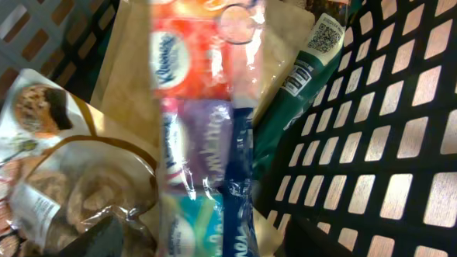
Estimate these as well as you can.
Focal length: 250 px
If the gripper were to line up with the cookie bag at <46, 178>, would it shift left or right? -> Left.
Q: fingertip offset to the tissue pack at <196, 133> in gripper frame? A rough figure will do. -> Left 1 centimeter / up 1 centimeter / forward 6 centimeters.
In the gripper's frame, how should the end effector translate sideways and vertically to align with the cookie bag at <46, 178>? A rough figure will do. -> To center the cookie bag at <46, 178> on the tool axis, the gripper moves 12 centimeters to the left and 4 centimeters down.
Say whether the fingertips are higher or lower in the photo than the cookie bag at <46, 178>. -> In the photo, the fingertips appear lower than the cookie bag at <46, 178>.
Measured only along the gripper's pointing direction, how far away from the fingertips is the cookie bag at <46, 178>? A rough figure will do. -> Approx. 9 centimeters.
